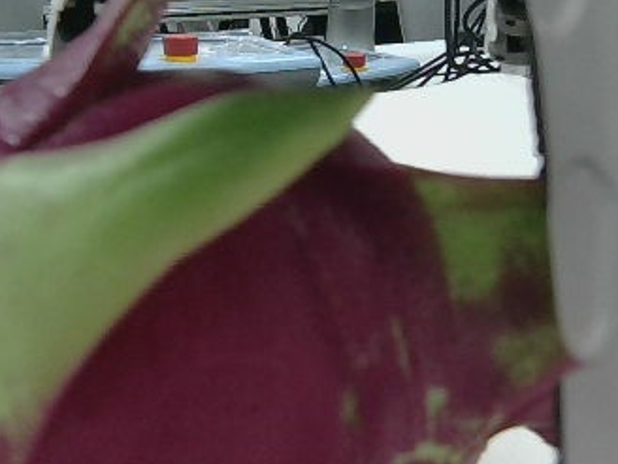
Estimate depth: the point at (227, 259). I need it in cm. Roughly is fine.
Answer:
9
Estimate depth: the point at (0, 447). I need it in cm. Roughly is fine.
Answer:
8
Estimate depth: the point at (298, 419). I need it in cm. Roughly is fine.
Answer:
9
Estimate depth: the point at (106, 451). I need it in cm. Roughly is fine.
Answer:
8
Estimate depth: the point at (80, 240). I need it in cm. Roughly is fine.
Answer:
8
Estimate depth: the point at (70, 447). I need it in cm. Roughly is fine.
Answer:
8
